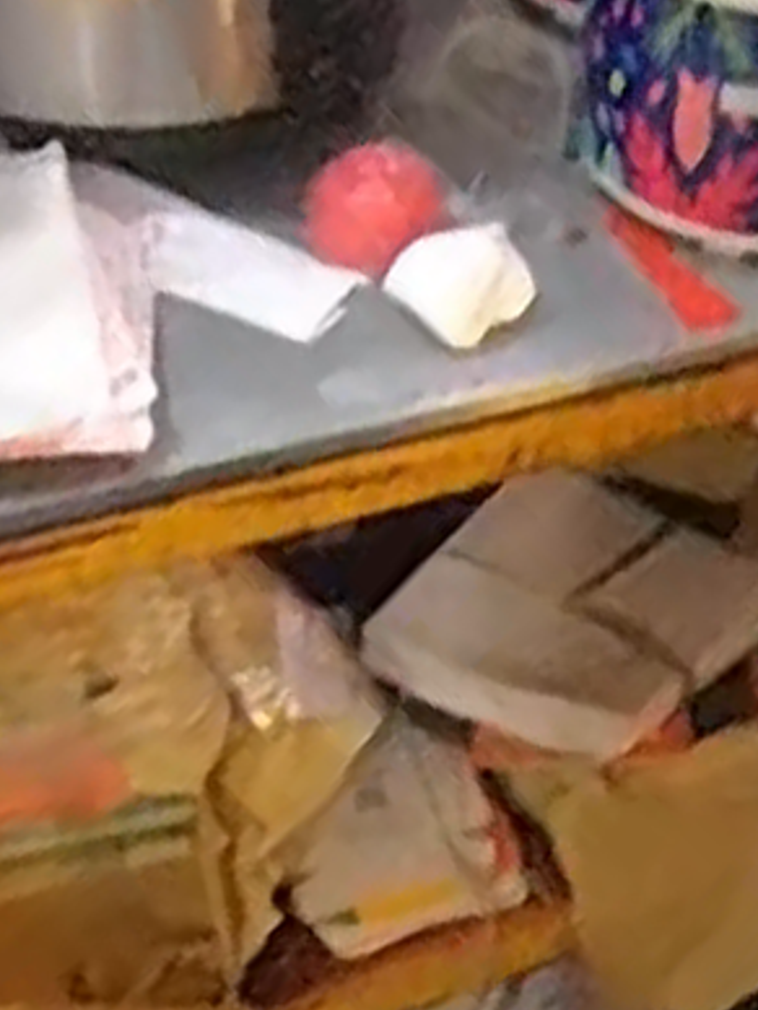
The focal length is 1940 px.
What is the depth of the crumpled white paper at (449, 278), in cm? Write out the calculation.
Edges: (389, 298), (504, 225)
Actual span: about 8.3 cm
Apparent span = sqrt((504 - 389)^2 + (298 - 225)^2) = 136 px
Depth = focal length * actual span / apparent span = 1940 * 8.3 / 136 = 118.4 cm
